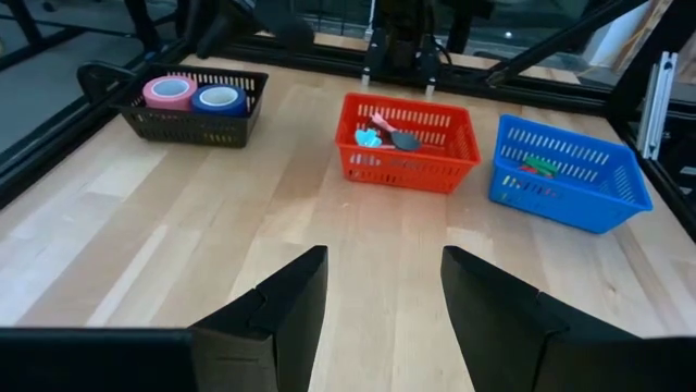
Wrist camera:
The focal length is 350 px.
(1) In inches, how far is the blue tape roll from the fingertips along x, y and z, given camera axes x right, y down, z forward? Positive values mean it lies in that axis's positive direction from the fingertips.
Solution: (-6.6, -5.5, 12.2)
